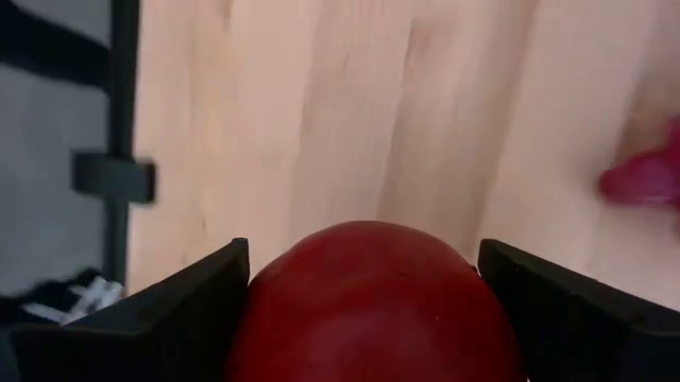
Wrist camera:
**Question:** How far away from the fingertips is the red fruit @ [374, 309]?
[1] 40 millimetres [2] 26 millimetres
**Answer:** [1]

